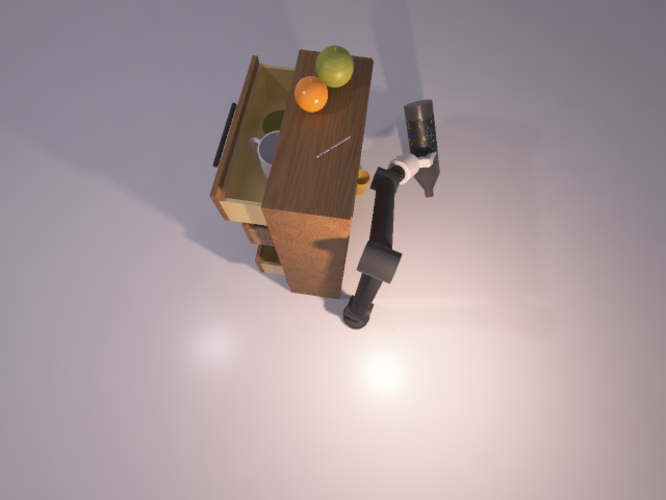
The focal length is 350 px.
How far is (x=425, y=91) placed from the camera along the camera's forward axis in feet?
5.03

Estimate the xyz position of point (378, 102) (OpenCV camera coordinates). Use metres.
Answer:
(0.193, -0.627, 1.506)

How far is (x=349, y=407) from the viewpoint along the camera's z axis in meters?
1.07

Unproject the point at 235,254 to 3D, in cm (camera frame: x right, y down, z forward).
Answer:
(-34.2, 1.6, 124.5)

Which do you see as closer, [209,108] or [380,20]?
[209,108]

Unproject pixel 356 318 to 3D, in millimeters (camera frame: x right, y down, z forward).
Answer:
(69, 201, 1044)

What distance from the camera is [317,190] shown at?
0.65 metres

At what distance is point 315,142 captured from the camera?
688mm

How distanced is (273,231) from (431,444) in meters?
0.80

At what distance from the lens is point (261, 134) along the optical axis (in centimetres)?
83.3

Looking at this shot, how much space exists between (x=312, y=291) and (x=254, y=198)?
45.5cm

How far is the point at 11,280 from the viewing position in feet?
3.92

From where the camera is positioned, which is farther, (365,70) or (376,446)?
(376,446)

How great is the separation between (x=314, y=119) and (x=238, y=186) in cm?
21.3

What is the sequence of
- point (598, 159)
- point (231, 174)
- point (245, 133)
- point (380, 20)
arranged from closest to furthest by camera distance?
1. point (231, 174)
2. point (245, 133)
3. point (598, 159)
4. point (380, 20)

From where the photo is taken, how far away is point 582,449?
3.429 ft

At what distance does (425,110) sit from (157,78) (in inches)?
46.38

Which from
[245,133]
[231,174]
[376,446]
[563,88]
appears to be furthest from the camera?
[563,88]

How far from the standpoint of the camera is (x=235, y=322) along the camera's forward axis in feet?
3.81

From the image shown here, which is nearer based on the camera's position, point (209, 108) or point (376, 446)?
point (376, 446)

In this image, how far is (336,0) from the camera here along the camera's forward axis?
173.3 centimetres

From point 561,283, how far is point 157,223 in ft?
4.75

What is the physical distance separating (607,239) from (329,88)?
1192 mm
